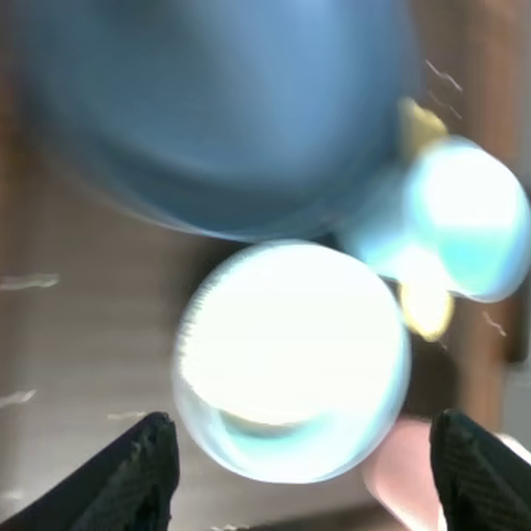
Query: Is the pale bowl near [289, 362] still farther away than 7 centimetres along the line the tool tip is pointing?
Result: yep
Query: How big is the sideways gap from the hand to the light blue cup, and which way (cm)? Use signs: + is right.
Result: 9.4
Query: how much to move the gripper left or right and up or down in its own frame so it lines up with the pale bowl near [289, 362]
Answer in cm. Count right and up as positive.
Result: (-0.6, -10.3)
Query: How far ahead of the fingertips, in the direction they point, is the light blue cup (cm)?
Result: 18.5
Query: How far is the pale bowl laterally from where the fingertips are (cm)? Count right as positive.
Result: -0.6
